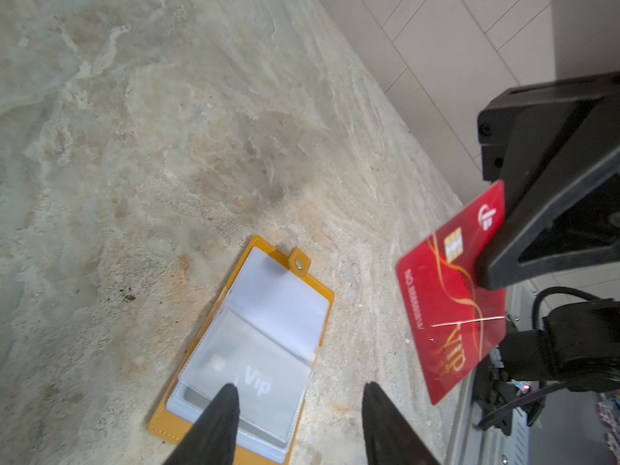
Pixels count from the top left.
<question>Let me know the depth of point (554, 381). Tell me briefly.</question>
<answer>Depth: 345 mm.</answer>
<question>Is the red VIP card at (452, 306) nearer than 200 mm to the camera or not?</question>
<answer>Yes</answer>
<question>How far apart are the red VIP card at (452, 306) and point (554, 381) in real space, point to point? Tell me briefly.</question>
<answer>approx 388 mm</answer>
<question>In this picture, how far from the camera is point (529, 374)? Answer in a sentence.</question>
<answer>It's roughly 360 mm from the lens.</answer>
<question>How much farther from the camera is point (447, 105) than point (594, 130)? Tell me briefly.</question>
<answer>Looks like 480 mm.</answer>
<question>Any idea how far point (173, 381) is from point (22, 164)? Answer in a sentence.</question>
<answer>My estimate is 175 mm.</answer>
